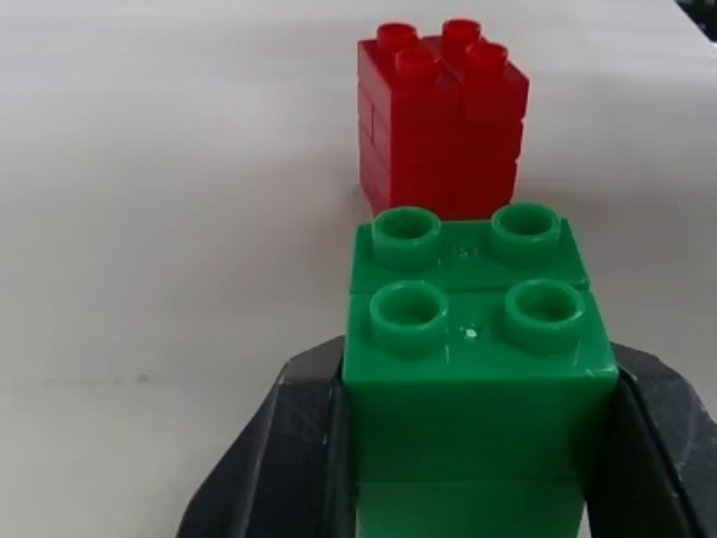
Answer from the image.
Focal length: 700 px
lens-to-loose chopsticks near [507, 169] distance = Not visible
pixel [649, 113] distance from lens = 22.1 cm
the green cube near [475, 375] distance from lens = 7.7 cm
